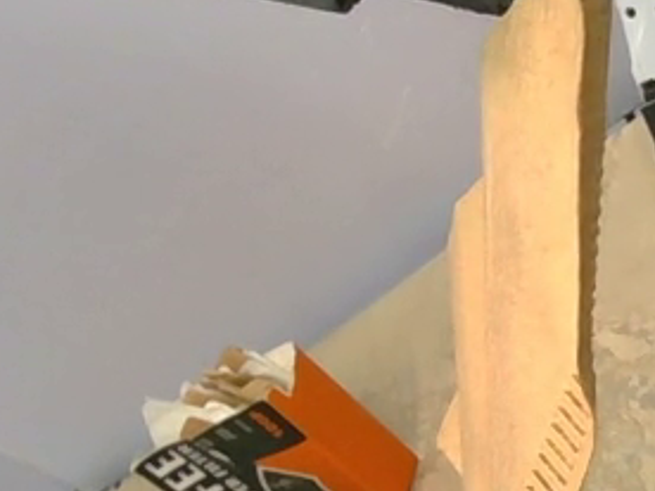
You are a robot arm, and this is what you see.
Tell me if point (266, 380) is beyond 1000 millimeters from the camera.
No
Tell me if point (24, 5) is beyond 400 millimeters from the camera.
Yes
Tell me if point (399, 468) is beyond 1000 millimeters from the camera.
No
